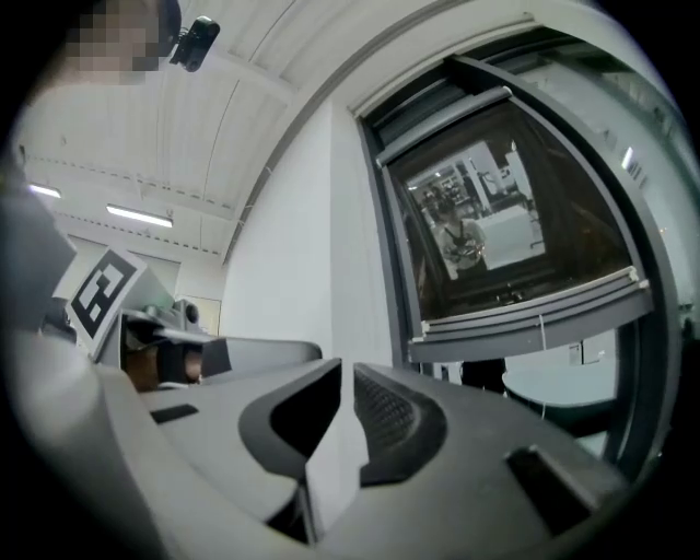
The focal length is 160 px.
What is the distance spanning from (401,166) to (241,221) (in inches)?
87.91

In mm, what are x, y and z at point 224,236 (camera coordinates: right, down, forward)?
(-2258, -738, 2483)

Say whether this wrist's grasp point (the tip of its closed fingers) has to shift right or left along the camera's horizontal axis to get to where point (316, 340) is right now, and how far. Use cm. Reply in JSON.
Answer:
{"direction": "left", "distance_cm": 6.8}

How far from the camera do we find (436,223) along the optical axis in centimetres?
47.0

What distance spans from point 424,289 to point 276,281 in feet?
1.666

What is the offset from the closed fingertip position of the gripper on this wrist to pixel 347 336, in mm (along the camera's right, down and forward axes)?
(-2, 69, 228)

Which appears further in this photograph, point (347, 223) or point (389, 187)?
point (389, 187)

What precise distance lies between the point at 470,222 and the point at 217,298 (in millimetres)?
3779

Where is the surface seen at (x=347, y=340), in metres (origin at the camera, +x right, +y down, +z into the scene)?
(-0.009, 0.130, 0.331)

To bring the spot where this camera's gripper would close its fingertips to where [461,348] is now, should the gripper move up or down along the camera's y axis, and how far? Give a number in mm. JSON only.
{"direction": "down", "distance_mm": 123}

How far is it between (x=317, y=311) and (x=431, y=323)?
310 mm

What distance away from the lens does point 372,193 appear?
23.95 inches

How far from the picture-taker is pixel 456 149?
42.6cm

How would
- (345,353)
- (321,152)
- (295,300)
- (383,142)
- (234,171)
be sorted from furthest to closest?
(234,171)
(383,142)
(321,152)
(295,300)
(345,353)

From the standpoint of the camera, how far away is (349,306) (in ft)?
1.193

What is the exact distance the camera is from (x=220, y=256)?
296.4 cm

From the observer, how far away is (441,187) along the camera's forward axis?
46.7 centimetres

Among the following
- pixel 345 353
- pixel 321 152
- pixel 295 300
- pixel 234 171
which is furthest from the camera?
pixel 234 171

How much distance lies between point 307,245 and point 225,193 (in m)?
2.129

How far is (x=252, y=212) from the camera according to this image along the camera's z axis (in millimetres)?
1648

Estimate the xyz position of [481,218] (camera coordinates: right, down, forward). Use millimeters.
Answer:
(359, -165, 372)

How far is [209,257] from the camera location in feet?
9.196

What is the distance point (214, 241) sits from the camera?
2537mm

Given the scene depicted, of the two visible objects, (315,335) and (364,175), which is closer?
(315,335)

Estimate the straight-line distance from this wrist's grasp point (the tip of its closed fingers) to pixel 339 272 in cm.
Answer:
27.1

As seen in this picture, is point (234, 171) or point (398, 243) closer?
point (398, 243)

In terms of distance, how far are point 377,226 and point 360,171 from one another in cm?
27.0
